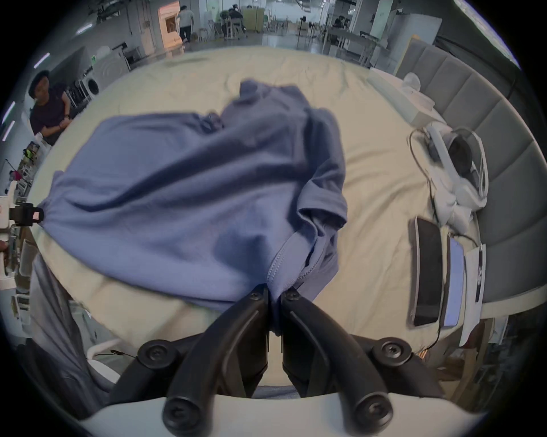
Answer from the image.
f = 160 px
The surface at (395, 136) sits 10.3 inches from the camera.
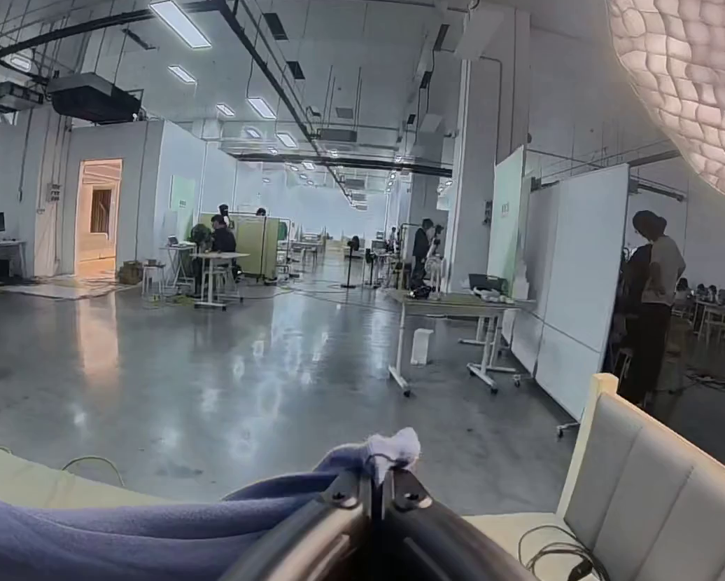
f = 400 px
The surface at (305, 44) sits 247.2 inches from the camera.
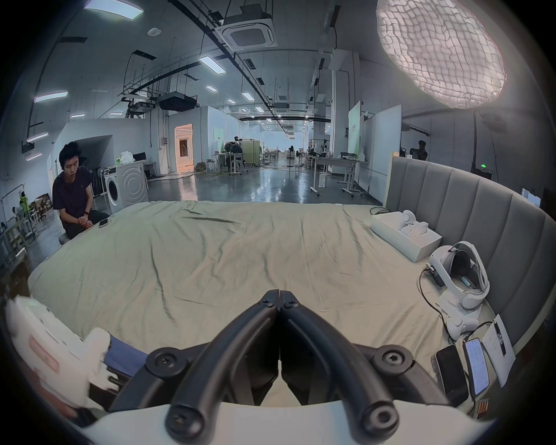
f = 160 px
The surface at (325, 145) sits 246.2 inches from the camera.
